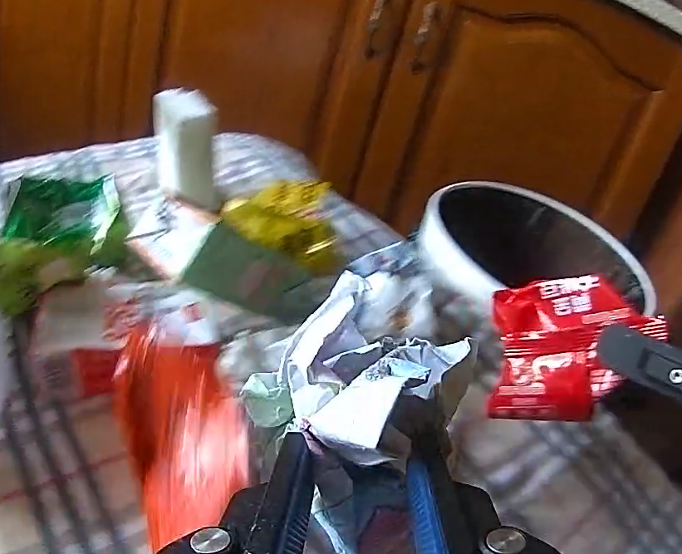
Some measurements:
Query: camera to the spot at [636, 550] distance pls
A rough figure will do.
Result: approximately 20 centimeters
Query: Give the depth of the spot at [297, 433] relative to the camera. A rough figure will do.
Result: approximately 11 centimeters
Query: How far apart, point to point, are the spot at [174, 48] and the spot at [297, 433]? A rough figure will do.
Result: approximately 84 centimeters
Query: Which object, the spot at [669, 465] or the spot at [95, 17], has more distance to the camera?
Result: the spot at [95, 17]
